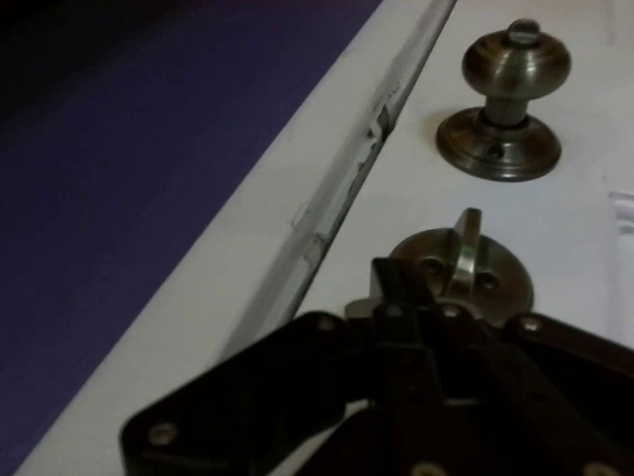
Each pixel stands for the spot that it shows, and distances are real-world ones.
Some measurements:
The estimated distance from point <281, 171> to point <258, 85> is 12.2 cm.
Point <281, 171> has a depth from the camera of 24.3 cm.
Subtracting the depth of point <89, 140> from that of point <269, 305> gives -9.8 cm.
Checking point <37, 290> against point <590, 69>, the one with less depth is point <37, 290>.
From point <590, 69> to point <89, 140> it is 34.5 cm.
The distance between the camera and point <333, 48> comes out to 37.2 cm.
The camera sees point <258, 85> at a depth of 33.9 cm.
